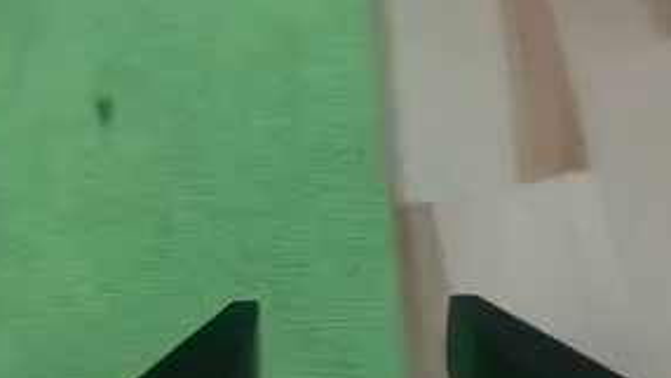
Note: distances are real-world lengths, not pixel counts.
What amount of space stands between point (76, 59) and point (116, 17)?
1.7cm

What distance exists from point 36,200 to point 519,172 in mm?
130

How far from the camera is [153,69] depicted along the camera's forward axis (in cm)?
21.0

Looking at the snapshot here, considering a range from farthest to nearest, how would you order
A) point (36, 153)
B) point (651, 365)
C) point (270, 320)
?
1. point (36, 153)
2. point (270, 320)
3. point (651, 365)

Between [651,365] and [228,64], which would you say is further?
[228,64]

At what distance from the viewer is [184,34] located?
211 mm

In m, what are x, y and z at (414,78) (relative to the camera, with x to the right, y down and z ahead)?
(0.019, -0.027, 0.188)

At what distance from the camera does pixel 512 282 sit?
0.166 meters

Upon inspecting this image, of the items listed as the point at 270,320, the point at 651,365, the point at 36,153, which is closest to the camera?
the point at 651,365

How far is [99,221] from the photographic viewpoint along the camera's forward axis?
0.655 ft

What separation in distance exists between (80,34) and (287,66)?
70mm

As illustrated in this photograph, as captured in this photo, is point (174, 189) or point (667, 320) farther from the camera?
point (174, 189)

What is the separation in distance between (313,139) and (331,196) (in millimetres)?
16

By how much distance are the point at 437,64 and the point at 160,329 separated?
94mm

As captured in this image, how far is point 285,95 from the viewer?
7.71 inches

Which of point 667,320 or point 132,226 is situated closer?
point 667,320

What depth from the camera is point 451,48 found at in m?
0.187

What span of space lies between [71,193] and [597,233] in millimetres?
135

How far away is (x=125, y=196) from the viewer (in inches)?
7.87

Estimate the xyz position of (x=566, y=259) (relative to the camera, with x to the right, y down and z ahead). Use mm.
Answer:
(48, 15, 164)

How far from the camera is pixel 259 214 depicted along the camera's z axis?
0.615 feet

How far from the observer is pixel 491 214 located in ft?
0.563

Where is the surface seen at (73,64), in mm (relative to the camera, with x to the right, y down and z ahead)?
(-78, -37, 220)
